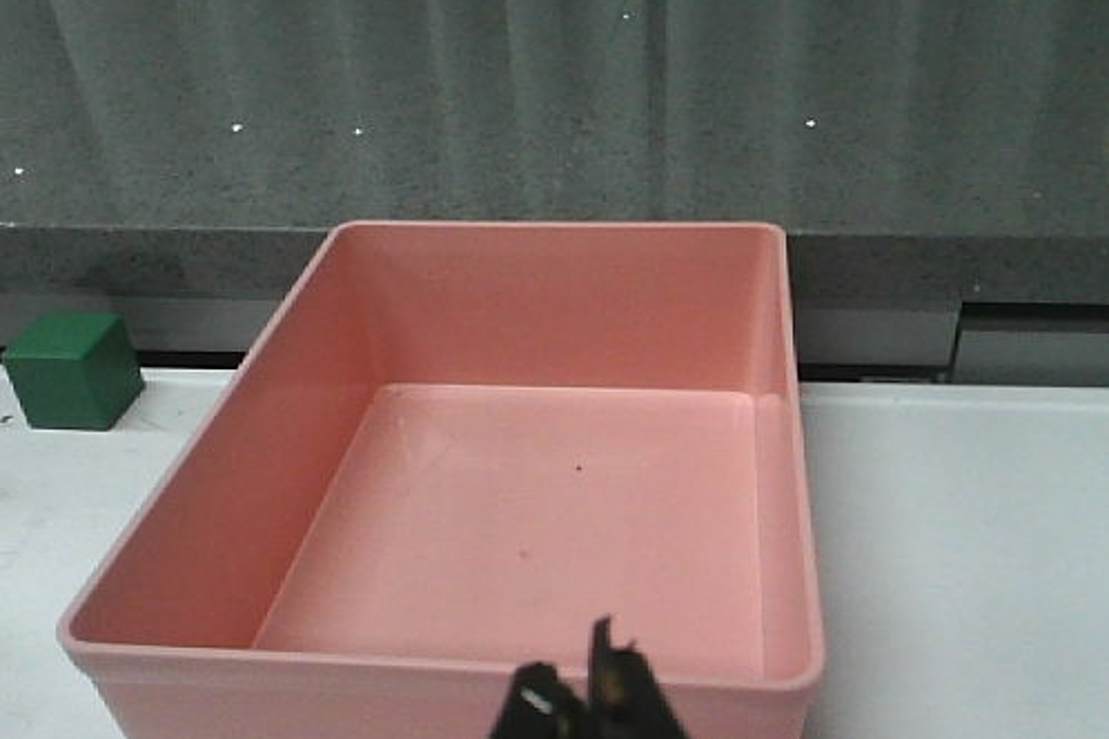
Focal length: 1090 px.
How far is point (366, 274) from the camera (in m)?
0.609
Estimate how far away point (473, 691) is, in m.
0.341
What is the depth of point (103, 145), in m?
0.730
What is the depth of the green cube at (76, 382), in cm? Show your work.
Real size ≈ 7.2 cm
Edge pixels: (53, 312), (91, 428)
Size in pixels = √((91 - 53)² + (428 - 312)²) = 122 px
Distance = focal length × real size / size in pixels = 1090 × 7.2 / 122 = 64.3 cm
